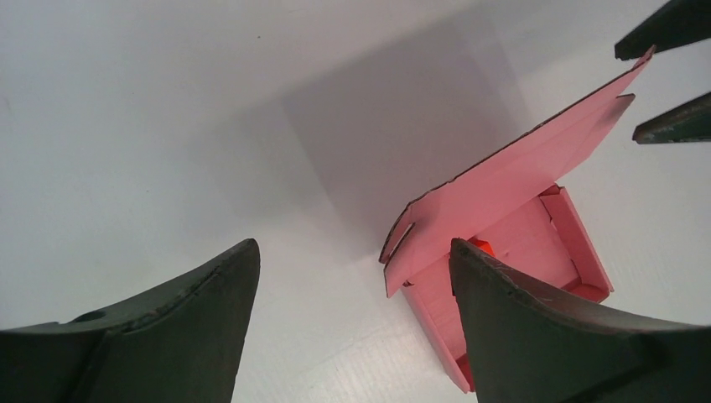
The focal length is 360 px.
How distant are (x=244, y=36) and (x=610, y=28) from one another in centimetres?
27.2

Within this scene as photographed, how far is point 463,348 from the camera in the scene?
0.250 meters

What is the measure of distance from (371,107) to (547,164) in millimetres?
113

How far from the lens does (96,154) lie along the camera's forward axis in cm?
21.1

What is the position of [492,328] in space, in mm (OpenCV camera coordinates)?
(38, 35, 101)

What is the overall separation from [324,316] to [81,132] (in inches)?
7.22

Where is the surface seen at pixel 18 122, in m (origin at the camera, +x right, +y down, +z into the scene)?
(-0.193, -0.046, 0.203)

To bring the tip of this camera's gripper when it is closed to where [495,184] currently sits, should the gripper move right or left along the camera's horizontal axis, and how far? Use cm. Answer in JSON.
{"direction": "right", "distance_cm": 6.6}

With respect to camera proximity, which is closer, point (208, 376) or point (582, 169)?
point (208, 376)

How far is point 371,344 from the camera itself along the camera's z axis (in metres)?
0.240

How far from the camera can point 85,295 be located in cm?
20.9

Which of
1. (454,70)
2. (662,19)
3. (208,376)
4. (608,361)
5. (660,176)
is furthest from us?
(660,176)

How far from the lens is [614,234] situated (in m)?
0.274

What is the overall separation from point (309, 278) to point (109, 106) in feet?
0.521

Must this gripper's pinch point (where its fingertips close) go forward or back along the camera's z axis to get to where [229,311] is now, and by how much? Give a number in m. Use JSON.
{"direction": "back", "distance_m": 0.038}

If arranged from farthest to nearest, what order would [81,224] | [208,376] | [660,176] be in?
[660,176], [81,224], [208,376]

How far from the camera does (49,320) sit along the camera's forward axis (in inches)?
8.11

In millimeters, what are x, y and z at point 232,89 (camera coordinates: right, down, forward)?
(-78, -71, 224)

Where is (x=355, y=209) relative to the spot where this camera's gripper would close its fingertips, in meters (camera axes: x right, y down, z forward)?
(0.001, -0.013, 0.089)

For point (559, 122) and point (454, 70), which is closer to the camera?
point (559, 122)

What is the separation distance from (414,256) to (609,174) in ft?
0.625

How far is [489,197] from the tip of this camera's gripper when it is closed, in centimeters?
7.5

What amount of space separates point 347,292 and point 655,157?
0.263 m

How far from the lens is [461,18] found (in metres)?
0.252

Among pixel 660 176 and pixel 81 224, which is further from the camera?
pixel 660 176

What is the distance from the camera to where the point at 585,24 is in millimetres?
270

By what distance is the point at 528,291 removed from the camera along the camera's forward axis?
88 mm
